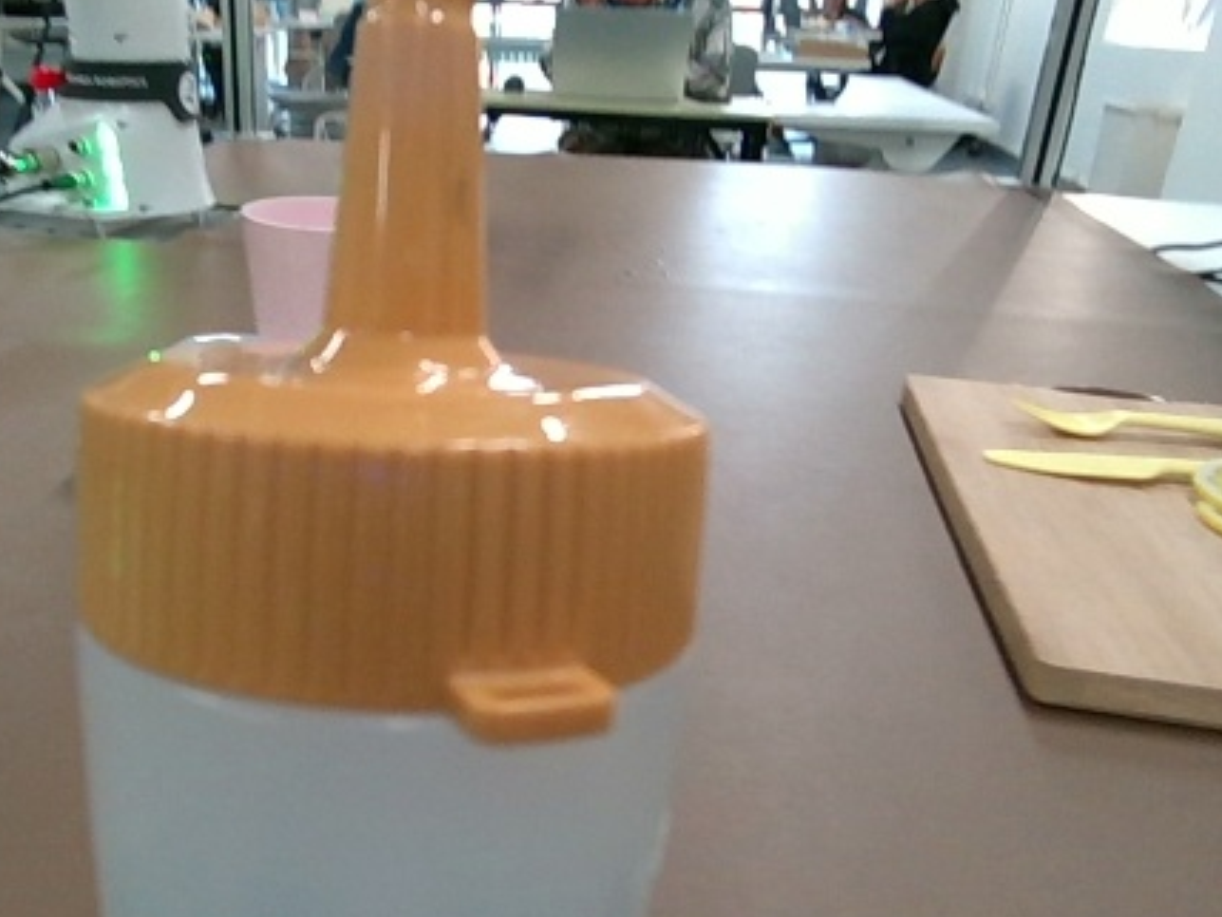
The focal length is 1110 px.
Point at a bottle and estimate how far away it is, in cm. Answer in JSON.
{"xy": [391, 553], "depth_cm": 6.7}
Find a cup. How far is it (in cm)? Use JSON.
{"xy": [283, 226], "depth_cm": 47.2}
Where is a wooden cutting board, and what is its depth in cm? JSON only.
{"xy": [1126, 610], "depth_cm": 40.4}
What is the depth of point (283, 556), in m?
0.07
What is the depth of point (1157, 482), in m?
0.52
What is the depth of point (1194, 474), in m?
0.50
